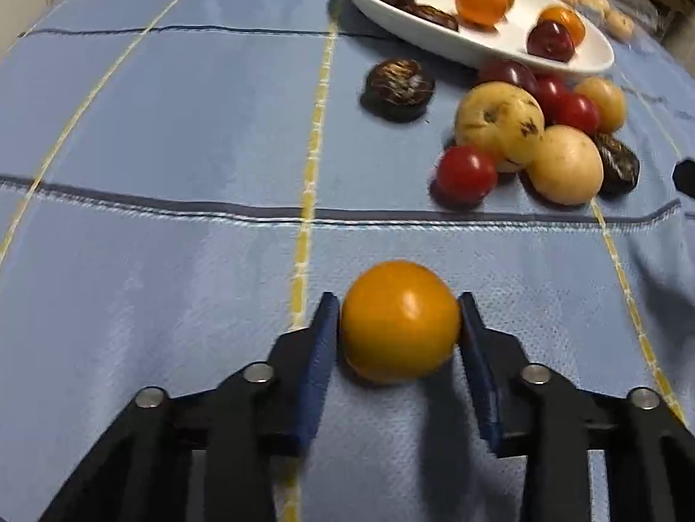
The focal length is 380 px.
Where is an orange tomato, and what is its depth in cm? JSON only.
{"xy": [400, 320], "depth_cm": 9.5}
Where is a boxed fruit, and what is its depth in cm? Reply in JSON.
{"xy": [592, 6], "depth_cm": 42.6}
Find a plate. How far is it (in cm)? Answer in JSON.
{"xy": [373, 3], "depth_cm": 22.3}
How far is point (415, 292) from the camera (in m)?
0.10
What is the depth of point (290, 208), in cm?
15.6
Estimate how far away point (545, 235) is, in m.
0.18
